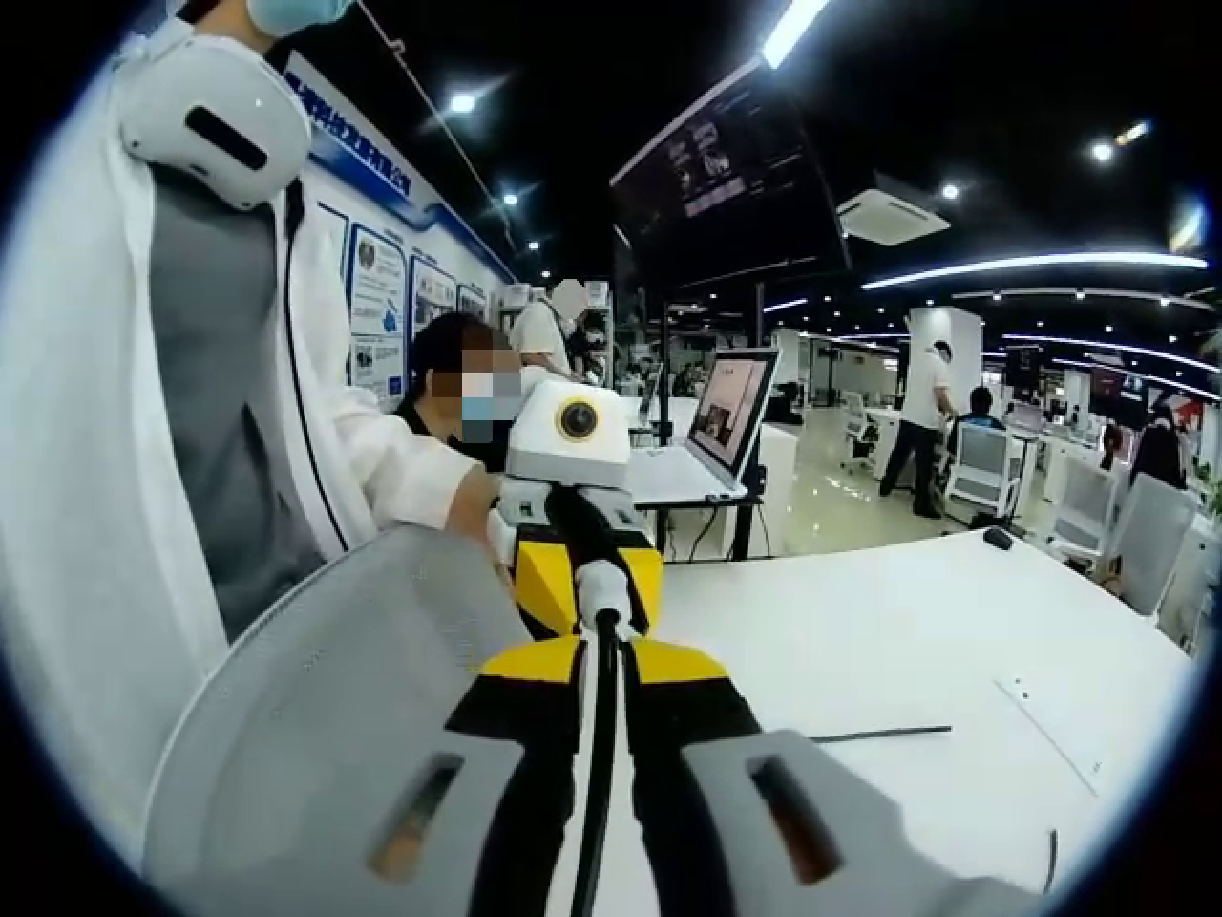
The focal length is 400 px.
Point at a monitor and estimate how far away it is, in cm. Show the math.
Pixel: (728, 419)
Edge pixels: (713, 461), (750, 350)
Size in pixels = √((750 − 713)² + (461 − 350)²) = 117 px
Physical size ≈ 22.1 cm
Depth = focal length × physical size ÷ size in pixels = 400 × 22.1 ÷ 117 = 75.6 cm
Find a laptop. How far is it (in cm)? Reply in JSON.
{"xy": [697, 469], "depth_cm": 76.9}
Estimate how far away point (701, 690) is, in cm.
7.6
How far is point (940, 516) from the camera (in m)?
2.56
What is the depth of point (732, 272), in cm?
63.0
